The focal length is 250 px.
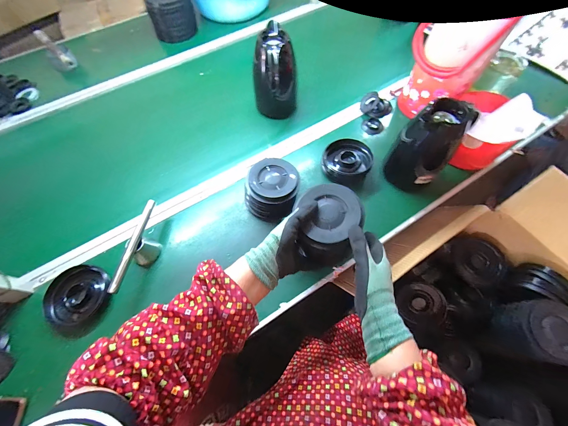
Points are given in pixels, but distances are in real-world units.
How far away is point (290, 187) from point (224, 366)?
82.7cm

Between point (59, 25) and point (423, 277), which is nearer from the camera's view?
point (423, 277)

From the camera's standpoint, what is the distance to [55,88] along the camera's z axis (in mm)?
875

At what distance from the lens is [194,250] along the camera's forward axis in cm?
57.2

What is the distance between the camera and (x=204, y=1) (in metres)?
0.933

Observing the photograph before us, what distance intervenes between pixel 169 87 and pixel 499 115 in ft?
3.226

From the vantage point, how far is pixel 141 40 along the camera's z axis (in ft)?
3.476

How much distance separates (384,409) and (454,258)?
1.962 ft

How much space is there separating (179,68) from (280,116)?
0.425 m

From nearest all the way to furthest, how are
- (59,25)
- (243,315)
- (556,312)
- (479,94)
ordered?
(243,315) → (556,312) → (479,94) → (59,25)

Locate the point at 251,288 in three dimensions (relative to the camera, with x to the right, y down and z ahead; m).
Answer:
(-0.046, 0.109, 0.358)

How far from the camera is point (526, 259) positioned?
0.652 meters

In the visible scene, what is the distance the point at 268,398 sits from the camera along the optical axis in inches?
16.37

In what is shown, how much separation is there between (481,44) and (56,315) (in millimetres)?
1043

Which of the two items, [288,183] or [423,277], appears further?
[423,277]

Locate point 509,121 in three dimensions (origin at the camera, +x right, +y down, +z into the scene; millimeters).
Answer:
(558, -227, 617)

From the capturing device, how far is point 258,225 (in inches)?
23.78

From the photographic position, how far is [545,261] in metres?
0.622

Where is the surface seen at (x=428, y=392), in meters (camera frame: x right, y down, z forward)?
(0.143, 0.178, 0.247)

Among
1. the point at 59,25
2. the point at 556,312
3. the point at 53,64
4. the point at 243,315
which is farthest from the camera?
the point at 59,25

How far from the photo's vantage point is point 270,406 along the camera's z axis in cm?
40.7

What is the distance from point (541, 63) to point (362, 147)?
0.781 m

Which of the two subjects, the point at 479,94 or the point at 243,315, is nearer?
the point at 243,315
